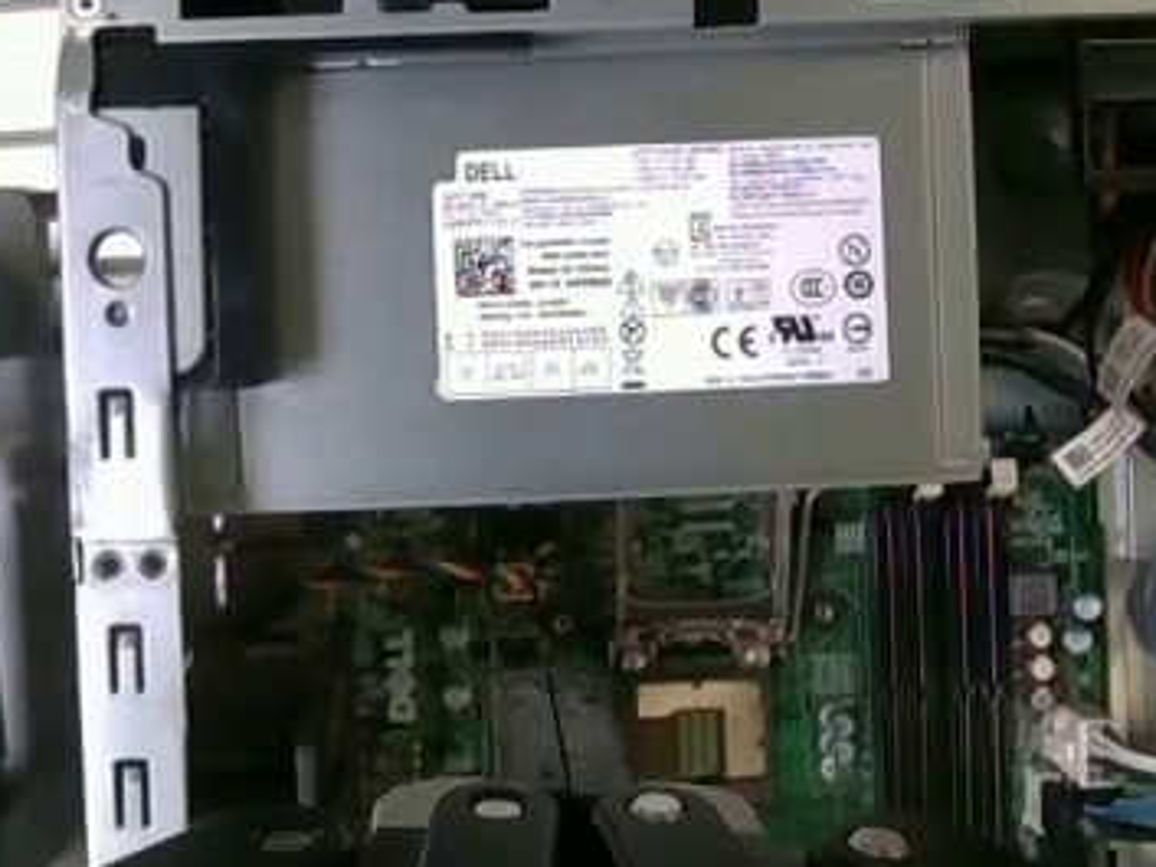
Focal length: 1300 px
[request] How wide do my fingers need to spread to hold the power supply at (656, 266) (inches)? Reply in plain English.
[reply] Measured across, the power supply at (656, 266) comes to 3.0 in.
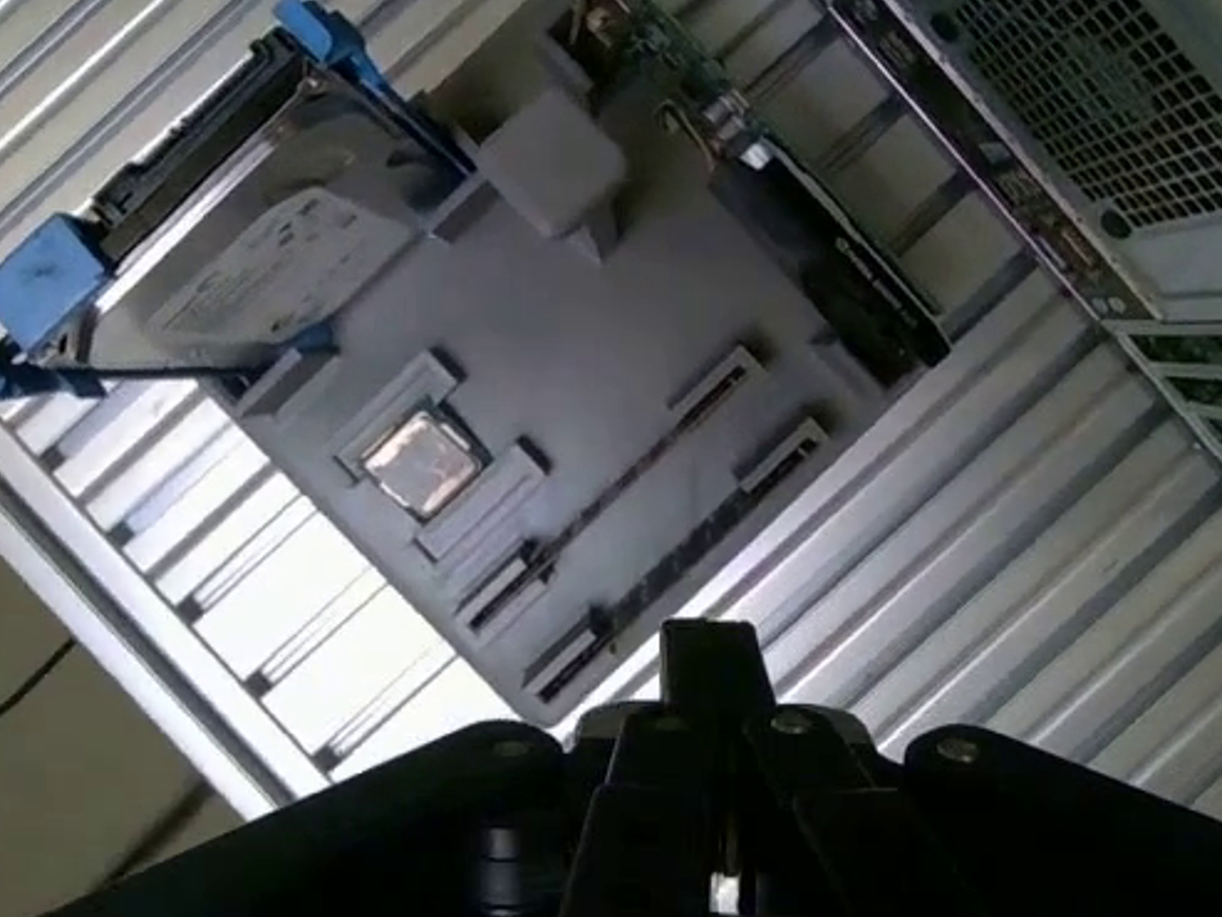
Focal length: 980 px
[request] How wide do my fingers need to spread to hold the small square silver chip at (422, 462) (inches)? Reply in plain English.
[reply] Measured across, the small square silver chip at (422, 462) comes to 1.4 in.
